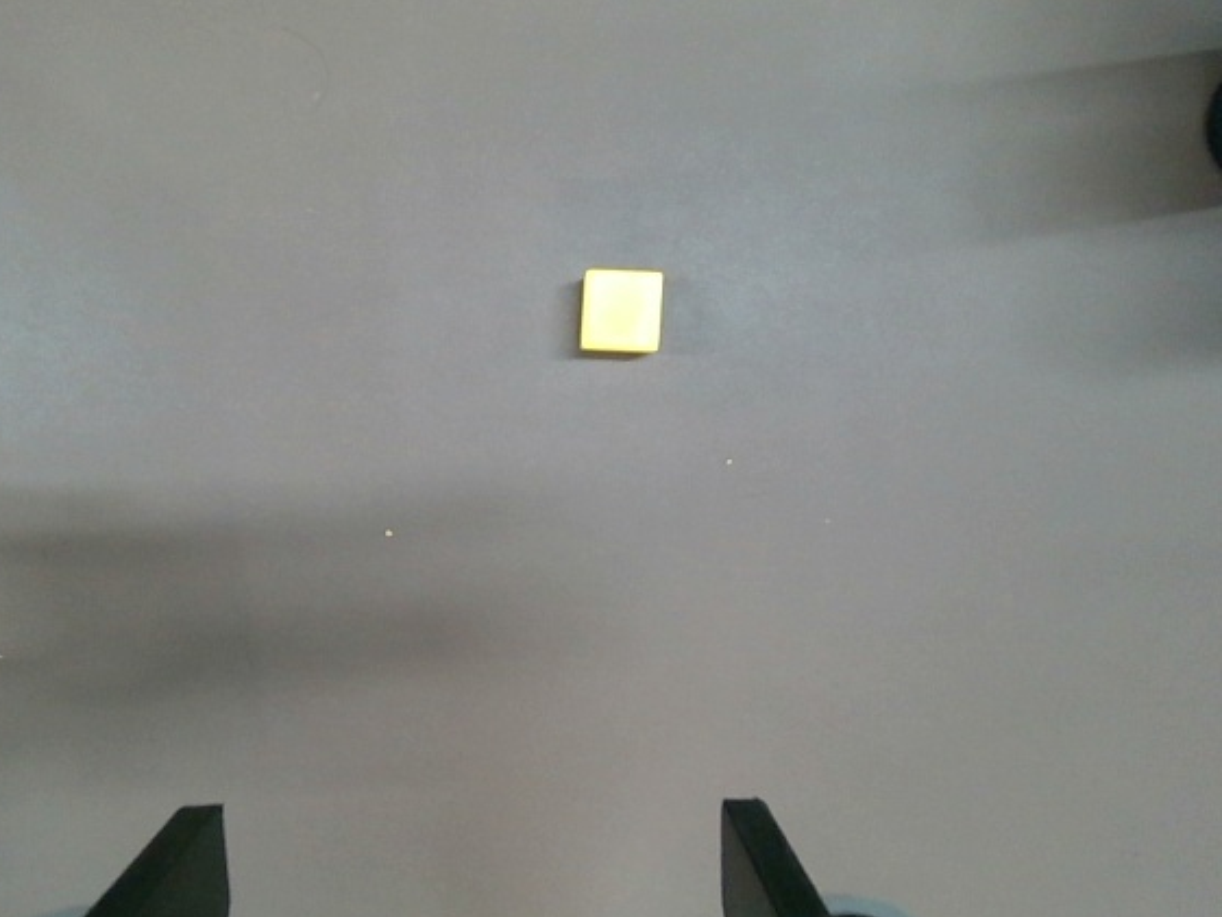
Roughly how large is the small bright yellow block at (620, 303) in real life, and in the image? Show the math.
Actual size ≈ 5.0 cm
Endpoints: (620, 271), (620, 351)
Size in the image = 351 − 271 = 80 px
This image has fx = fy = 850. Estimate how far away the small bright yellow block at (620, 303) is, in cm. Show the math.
Distance from the camera = focal length × actual size / size in the image = 850 × 5.0 / 80 = 53.1 cm
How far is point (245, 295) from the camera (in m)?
0.581
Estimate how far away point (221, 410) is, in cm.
59.5
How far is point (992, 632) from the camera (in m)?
0.603
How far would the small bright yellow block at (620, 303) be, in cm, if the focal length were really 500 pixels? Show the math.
Distance from the camera = focal length × actual size / size in the image = 500 × 5.0 / 80 = 31.2 cm
